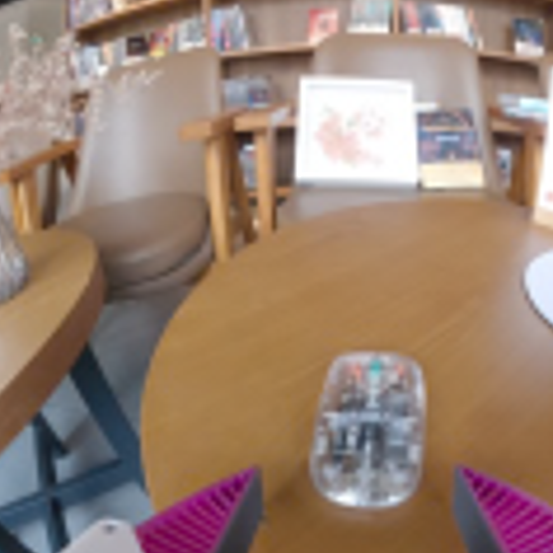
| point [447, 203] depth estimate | 55 cm |
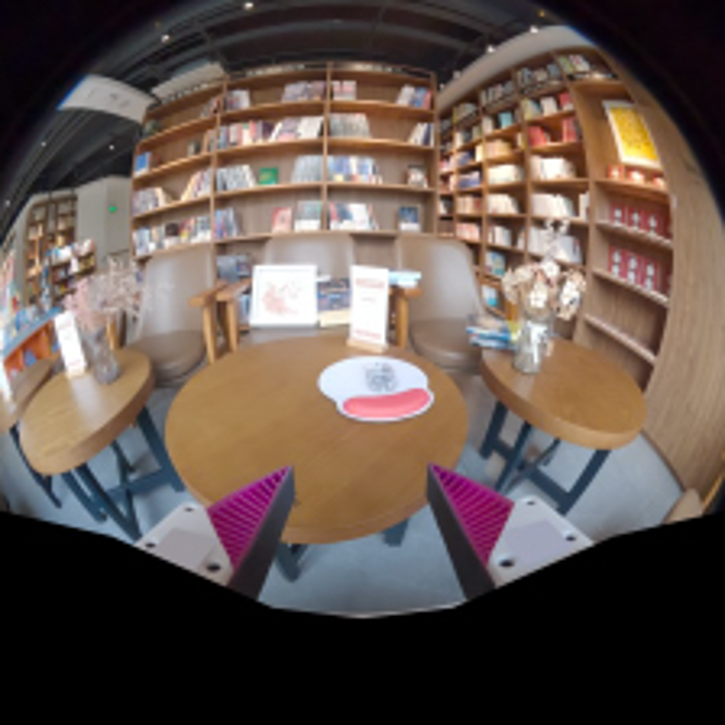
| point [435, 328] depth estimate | 123 cm |
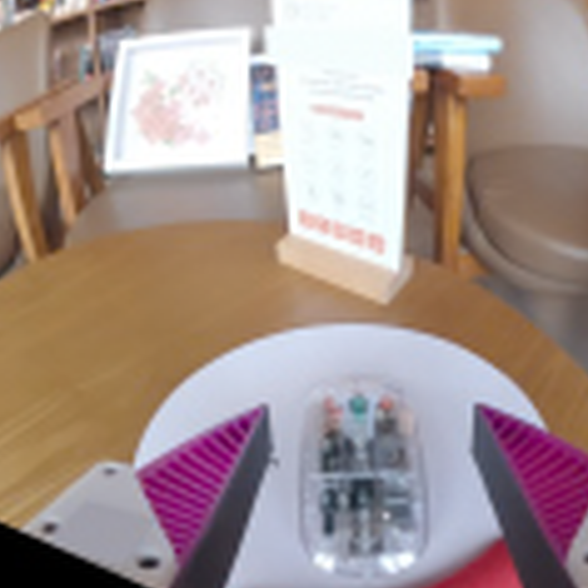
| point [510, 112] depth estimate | 80 cm |
